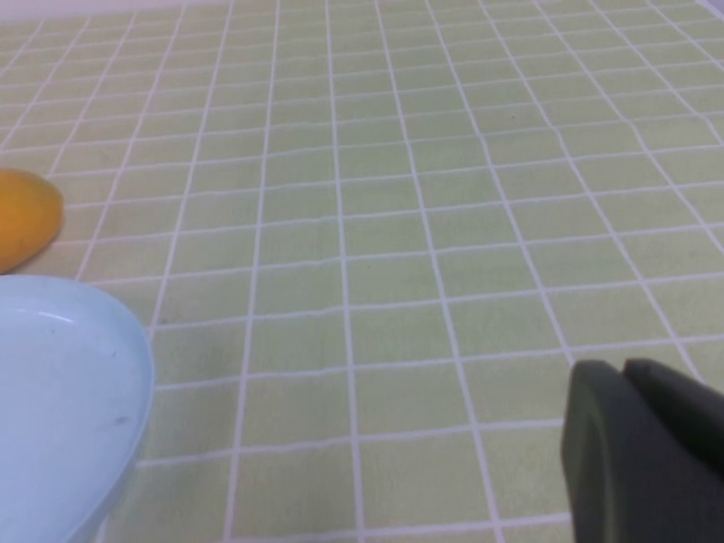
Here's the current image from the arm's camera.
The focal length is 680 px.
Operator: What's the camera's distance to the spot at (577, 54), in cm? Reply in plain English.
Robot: In this image, the depth of the spot at (577, 54) is roughly 57.3cm.
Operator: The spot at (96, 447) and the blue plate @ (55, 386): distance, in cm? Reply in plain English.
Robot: The straight-line distance between the spot at (96, 447) and the blue plate @ (55, 386) is 4.4cm.
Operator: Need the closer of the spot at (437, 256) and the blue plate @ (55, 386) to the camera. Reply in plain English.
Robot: Of the blue plate @ (55, 386) and the spot at (437, 256), the one nearer the lens is the blue plate @ (55, 386).
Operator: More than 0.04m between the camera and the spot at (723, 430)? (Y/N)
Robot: Y
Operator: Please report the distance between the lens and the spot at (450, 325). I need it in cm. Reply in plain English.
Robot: The estimated depth of the spot at (450, 325) from the camera is 34.2cm.
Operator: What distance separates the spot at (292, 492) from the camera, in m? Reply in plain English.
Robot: Looking through the camera, the spot at (292, 492) is about 0.275m away.
